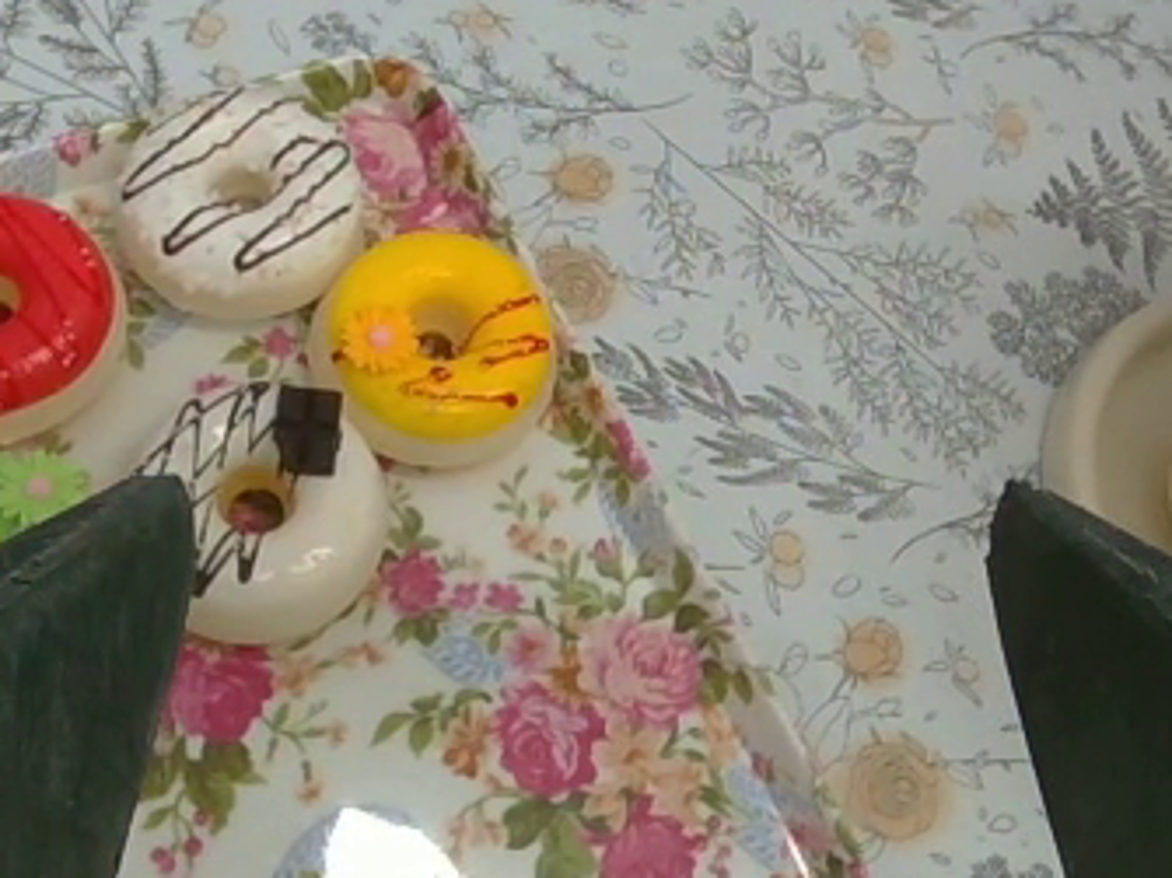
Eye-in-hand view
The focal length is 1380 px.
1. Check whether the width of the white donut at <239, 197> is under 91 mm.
Yes
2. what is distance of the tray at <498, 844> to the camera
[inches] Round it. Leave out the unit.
14
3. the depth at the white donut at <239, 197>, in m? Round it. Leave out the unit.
0.38
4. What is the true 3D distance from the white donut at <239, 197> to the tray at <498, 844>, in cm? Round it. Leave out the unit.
19
